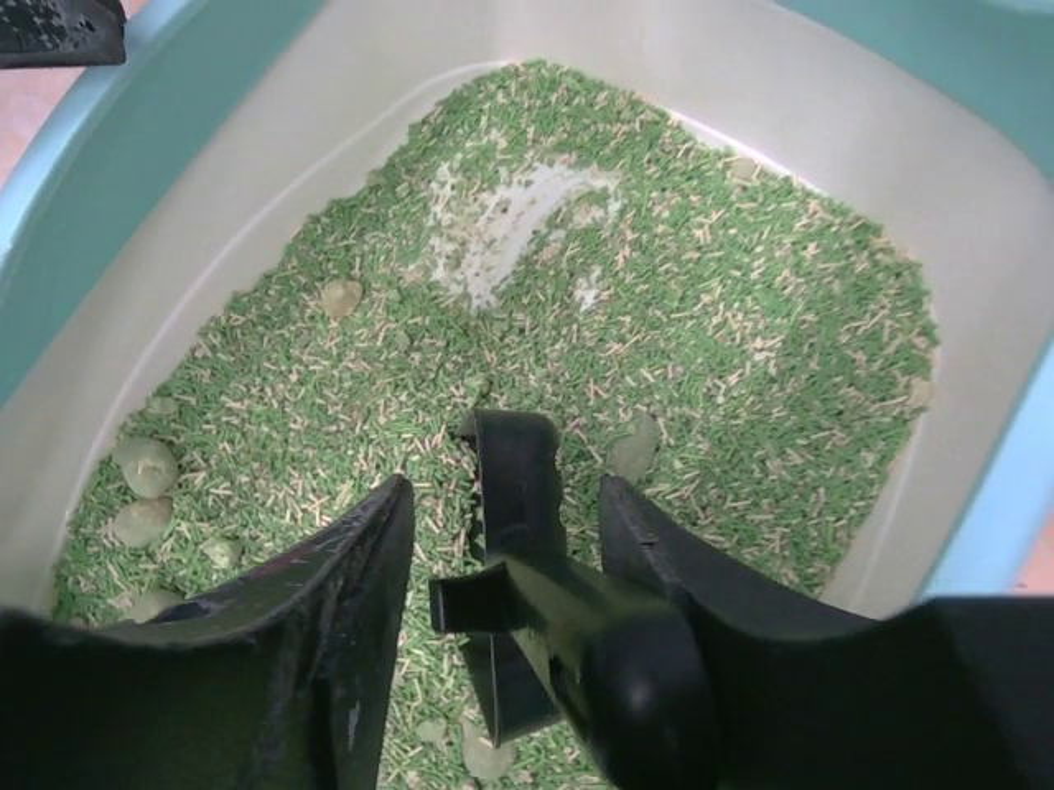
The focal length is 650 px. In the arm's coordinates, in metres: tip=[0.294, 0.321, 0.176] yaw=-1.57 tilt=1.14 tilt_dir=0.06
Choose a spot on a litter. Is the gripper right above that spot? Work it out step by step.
Litter: at (708, 329)
Going straight down, the gripper lands at: (531, 506)
Gap right in the picture ≈ 0.069 m
Gap up in the picture ≈ 0.088 m
Picture right, in the arm's axes = (cos(yaw), sin(yaw)) = (cos(-1.57), sin(-1.57)) = (0.001, -1.000)
Picture up, in the arm's axes = (-sin(yaw), cos(yaw)) = (1.000, 0.001)
Move = gap right × picture right + gap up × picture up = 0.069 × (0.001, -1.000) + 0.088 × (1.000, 0.001) = (0.088, -0.069) m
Goal = tip + move = (0.294, 0.321) + (0.088, -0.069) = (0.382, 0.252) m
Distance to move = √(0.088² + (-0.069)²) = 0.112 m
Lined up (within 0.02 m)? 0.112 ≥ 0.02, so no
